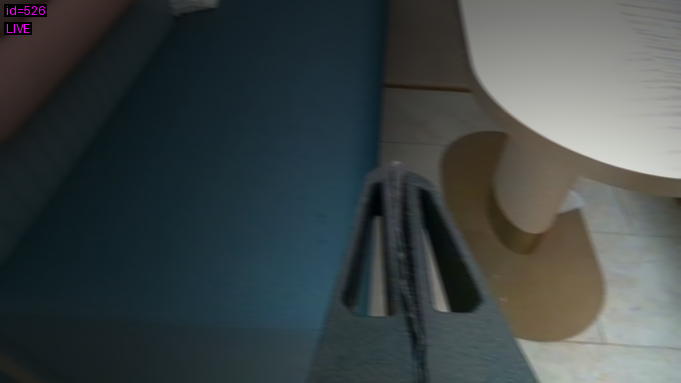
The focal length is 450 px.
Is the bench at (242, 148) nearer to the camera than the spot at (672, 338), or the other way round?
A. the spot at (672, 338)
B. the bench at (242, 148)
B. the bench at (242, 148)

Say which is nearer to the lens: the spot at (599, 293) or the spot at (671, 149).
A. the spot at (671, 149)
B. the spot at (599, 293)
A. the spot at (671, 149)

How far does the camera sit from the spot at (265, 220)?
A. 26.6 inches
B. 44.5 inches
A. 26.6 inches

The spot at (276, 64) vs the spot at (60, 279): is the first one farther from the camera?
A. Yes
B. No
A. Yes

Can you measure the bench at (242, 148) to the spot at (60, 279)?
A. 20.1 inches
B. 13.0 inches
B. 13.0 inches

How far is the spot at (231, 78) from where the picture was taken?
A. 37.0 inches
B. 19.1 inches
A. 37.0 inches

